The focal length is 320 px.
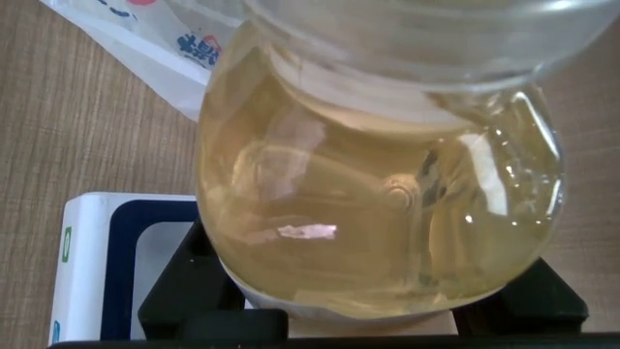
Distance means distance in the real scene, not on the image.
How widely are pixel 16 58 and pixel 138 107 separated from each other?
0.064m

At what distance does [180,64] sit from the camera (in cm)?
15.0

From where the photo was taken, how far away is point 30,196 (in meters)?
0.168

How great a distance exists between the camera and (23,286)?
160mm

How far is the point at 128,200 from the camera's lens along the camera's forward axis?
14.3cm

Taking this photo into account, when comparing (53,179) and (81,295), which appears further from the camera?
(53,179)

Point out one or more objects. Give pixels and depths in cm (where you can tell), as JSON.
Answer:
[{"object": "scanner", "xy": [107, 262], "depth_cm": 13.3}, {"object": "bottle", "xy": [379, 184]}]

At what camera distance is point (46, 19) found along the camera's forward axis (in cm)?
19.2

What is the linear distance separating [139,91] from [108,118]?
28 millimetres

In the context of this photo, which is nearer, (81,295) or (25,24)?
(81,295)

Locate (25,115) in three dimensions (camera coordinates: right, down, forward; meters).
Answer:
(-0.157, -0.032, 0.175)

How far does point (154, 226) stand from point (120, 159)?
0.080 metres

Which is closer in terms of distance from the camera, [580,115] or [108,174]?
[108,174]

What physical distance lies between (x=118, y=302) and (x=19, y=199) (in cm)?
9.1

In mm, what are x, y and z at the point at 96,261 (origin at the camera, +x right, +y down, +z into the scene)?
(-90, 37, 133)

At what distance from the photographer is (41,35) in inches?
7.41

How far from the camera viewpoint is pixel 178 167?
0.721 ft

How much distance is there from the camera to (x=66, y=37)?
19.6 cm
